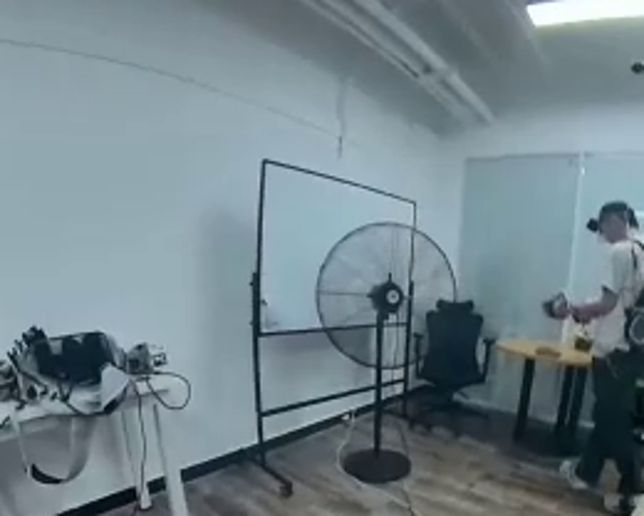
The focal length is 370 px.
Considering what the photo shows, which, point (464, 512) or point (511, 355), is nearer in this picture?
point (464, 512)

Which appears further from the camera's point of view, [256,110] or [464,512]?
[256,110]

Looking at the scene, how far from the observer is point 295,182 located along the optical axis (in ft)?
6.922

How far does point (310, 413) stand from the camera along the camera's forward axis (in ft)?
8.306

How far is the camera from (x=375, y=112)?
3.019 m

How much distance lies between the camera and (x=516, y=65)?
318.3 cm

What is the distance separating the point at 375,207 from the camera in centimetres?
246.7

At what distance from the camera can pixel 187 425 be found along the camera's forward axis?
1.917m

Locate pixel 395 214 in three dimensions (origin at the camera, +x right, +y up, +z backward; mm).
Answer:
(484, 306, -2590)

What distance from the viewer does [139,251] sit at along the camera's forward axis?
184.7cm

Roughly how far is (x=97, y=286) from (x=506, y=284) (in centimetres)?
292.0

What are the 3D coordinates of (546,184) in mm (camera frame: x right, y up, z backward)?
(1816, 720, -2867)

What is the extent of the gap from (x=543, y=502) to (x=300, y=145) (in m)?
2.570

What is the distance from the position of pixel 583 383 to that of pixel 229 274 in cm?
235.2

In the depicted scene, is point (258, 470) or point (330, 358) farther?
point (330, 358)

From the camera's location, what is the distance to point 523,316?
2.861 metres

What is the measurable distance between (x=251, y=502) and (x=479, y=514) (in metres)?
1.161

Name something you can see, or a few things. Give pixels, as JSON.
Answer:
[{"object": "person", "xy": [632, 318]}]
